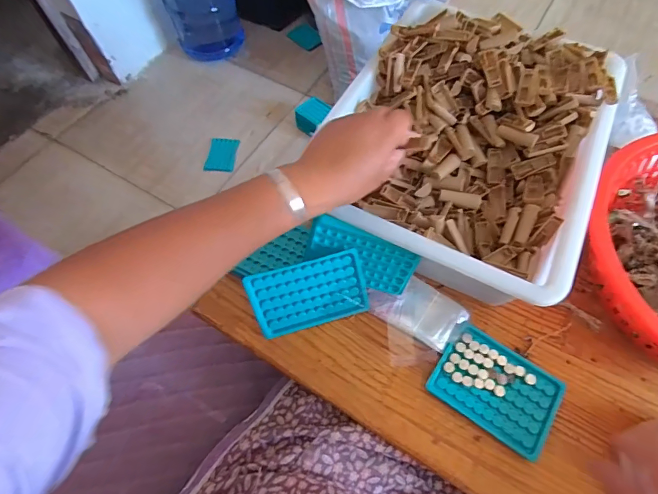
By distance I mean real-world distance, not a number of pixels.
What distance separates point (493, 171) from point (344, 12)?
2.695 feet

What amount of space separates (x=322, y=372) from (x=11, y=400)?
0.316m

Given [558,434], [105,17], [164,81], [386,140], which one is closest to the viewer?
[386,140]

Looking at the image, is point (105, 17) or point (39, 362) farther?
point (105, 17)

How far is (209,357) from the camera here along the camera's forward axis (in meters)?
0.613

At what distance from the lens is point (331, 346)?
19.87 inches

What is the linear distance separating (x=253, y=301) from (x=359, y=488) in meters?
0.233

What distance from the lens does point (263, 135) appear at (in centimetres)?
136.7

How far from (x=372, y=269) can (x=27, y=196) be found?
1.094 metres

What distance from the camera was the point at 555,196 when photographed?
47.5 centimetres

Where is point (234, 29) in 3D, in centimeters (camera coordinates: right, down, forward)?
(-33.1, -77.0, 142.3)

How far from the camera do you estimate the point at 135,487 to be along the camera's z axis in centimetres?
51.3

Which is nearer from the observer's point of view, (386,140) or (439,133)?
(386,140)

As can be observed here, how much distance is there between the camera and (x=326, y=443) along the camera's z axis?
472mm

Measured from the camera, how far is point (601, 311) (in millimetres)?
505

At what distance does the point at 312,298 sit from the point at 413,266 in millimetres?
128

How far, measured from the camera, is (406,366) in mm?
483

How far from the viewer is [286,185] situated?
346mm

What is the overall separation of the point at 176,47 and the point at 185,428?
1.397 meters

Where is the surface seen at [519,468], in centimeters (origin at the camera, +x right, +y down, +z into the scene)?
(20.1, 23.2, 43.1)

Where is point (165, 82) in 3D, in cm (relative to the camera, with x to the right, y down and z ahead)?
(-56.6, -57.5, 142.9)

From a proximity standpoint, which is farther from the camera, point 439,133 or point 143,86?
point 143,86

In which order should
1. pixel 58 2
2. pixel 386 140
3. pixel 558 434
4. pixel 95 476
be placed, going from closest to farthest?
pixel 386 140
pixel 558 434
pixel 95 476
pixel 58 2
